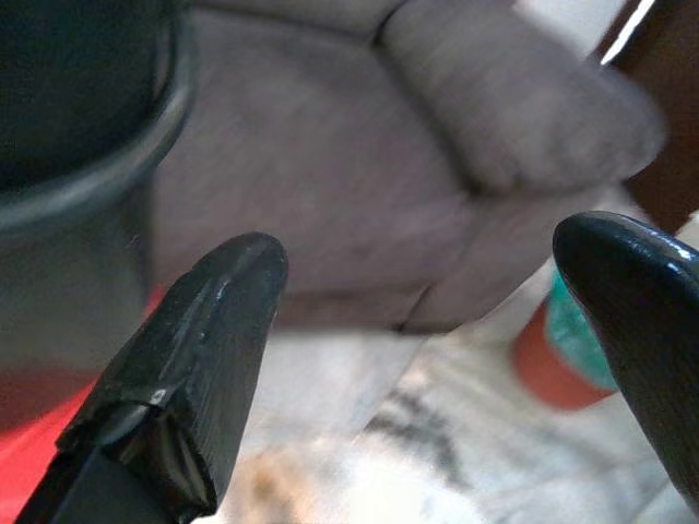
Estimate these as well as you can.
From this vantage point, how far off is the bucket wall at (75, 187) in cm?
Roughly 14.5 cm.

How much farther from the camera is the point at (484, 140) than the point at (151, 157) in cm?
Roughly 42.9 cm.

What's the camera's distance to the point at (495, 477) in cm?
Roughly 77.3 cm.

